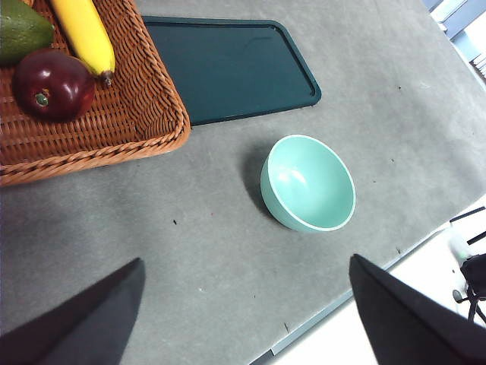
Range to the wicker basket at x=145, y=114? I need it in millimetres. Answer in JSON.
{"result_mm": 361}
From the jaws, how far left or right is the green fruit at x=23, y=29? I need it in millimetres. Answer in JSON. Positive means right.
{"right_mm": -201}
How far are the fingers' ends from the banana at x=86, y=34? I need it in millimetres. Answer in JSON.
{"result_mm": 323}
From the wrist cam's point of view, where is the plum at x=53, y=84 relative to the gripper's aim, horizontally and vertically? I need it in millimetres. Answer in JSON. Use signs: + is right and up.
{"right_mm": -164, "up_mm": 46}
Report the horizontal and vertical correction that brings the gripper in line with the wicker basket at x=145, y=114. I need it in millimetres. Answer in JSON. Positive means right and up.
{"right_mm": -109, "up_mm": 12}
How far must the jaws travel forward to reach the level of the plum at x=53, y=84? I need it in millimetres. Answer in JSON.
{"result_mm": 194}
